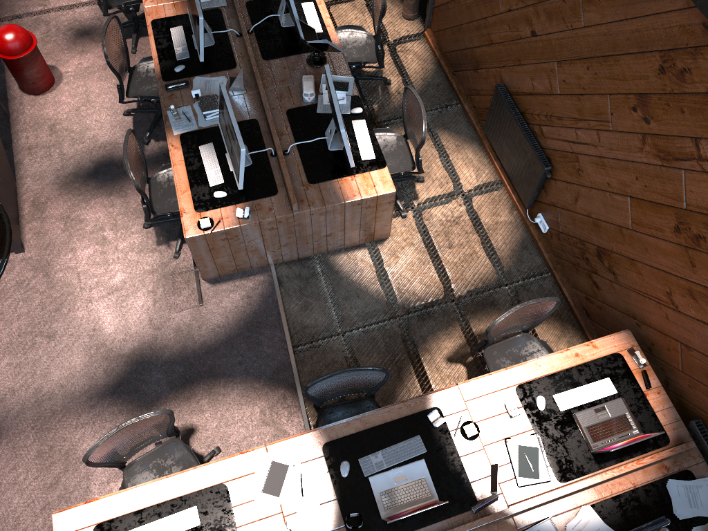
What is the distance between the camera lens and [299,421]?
4.86 meters

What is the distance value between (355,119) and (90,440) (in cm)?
341

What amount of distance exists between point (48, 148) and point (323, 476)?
4.36 metres

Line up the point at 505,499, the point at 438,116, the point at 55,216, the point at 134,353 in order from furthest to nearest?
the point at 438,116 > the point at 55,216 > the point at 134,353 > the point at 505,499

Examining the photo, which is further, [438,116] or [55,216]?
[438,116]

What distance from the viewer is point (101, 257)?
553cm

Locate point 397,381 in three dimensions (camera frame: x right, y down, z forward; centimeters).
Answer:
(36, 95, 504)

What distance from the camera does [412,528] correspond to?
3.82 meters

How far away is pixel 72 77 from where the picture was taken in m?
6.56

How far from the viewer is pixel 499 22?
5.37 metres

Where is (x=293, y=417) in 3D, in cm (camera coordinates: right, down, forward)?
(-48, 121, 488)

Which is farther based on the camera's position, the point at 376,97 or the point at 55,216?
the point at 376,97

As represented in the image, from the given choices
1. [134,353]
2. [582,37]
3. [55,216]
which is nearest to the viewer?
[582,37]

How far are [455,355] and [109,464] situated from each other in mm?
2766

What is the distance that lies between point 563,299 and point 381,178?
195 cm

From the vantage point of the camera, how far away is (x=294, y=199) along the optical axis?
4879mm

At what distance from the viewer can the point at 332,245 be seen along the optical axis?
553cm

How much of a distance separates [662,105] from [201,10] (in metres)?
3.71

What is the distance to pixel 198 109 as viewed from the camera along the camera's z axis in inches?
213

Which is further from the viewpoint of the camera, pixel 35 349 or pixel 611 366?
pixel 35 349

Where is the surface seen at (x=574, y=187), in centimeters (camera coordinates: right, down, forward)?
(177, -62, 491)

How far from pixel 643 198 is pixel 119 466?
3.95 m

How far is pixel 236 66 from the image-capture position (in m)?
5.67
